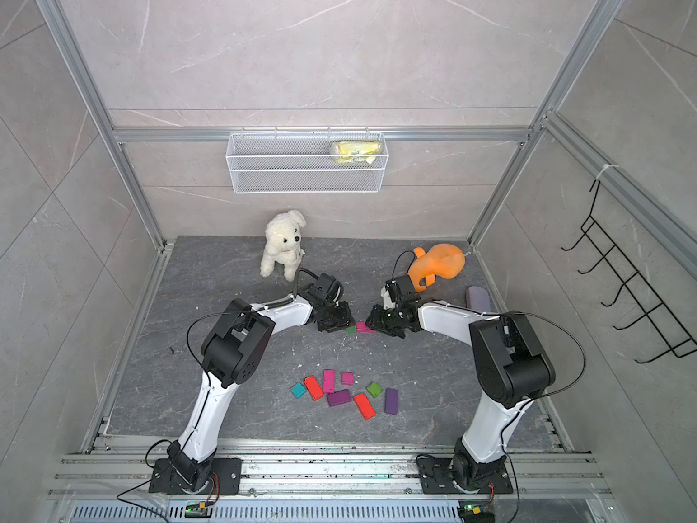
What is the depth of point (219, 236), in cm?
125.1
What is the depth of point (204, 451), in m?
0.638
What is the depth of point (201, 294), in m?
1.083
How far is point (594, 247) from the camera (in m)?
0.771
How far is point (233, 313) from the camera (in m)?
0.597
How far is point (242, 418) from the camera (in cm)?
83.6
